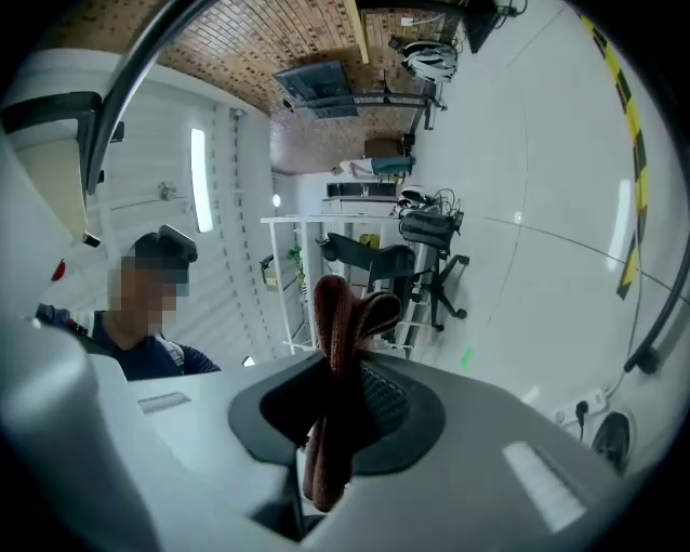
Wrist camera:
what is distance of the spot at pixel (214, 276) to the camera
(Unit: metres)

2.025 metres, roughly.

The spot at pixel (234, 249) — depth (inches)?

Looks like 91.4 inches.

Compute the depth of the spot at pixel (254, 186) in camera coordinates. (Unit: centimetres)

Estimated at 219.9 centimetres.

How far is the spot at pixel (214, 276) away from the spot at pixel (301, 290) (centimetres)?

Best guess: 135.0 centimetres.

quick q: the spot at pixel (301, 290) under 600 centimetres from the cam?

Yes.

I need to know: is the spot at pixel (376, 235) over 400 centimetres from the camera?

No.

